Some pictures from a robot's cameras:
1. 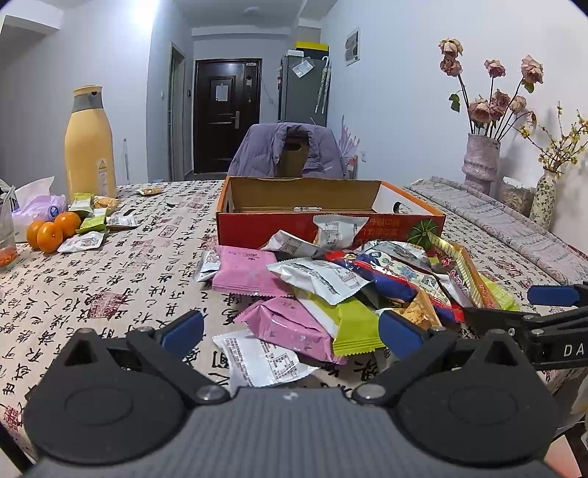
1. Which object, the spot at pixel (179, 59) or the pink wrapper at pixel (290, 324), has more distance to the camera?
The spot at pixel (179, 59).
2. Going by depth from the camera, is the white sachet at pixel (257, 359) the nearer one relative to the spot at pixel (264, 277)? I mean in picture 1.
Yes.
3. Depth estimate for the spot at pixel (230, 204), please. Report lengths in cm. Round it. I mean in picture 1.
About 48 cm.
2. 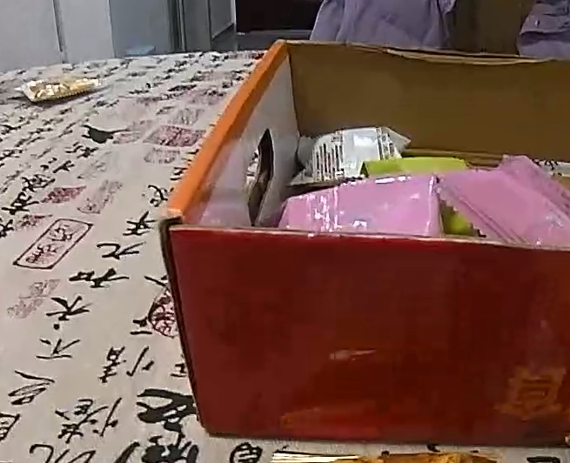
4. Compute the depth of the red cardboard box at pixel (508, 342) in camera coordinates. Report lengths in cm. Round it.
About 16 cm.
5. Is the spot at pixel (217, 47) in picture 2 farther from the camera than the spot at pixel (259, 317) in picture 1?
Yes.
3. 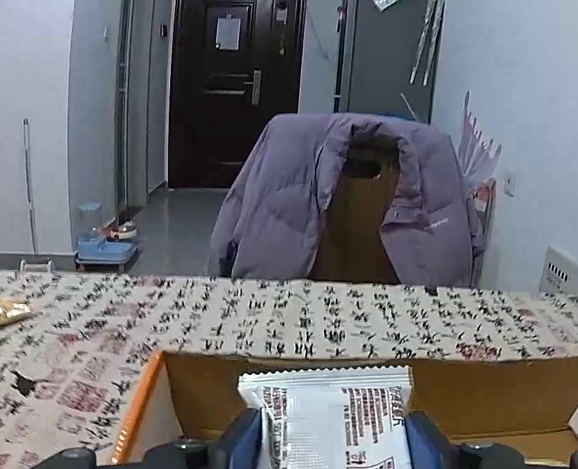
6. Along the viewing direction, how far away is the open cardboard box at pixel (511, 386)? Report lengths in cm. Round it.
About 33 cm.
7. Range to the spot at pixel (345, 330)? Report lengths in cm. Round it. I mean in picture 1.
About 18 cm.
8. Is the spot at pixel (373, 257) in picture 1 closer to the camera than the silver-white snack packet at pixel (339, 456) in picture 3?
No.
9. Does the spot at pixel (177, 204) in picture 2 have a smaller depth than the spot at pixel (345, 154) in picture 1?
Yes.
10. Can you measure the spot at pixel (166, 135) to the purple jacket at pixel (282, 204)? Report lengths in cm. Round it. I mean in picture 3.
About 382 cm.
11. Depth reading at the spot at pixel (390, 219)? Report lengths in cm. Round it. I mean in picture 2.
About 22 cm.
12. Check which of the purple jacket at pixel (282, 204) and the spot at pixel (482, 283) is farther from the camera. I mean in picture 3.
The spot at pixel (482, 283).
